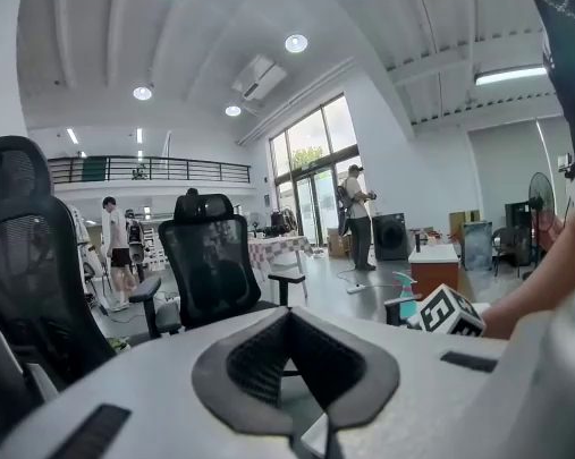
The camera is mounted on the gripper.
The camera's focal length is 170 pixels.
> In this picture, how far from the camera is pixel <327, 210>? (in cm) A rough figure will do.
526 cm
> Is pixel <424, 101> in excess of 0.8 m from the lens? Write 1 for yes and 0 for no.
1
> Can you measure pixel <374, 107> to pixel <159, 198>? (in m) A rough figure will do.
7.38 m
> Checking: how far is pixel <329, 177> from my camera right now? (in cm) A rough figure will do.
503 cm
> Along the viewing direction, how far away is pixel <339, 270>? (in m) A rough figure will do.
3.00 m
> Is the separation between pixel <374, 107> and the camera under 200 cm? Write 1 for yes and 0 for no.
0
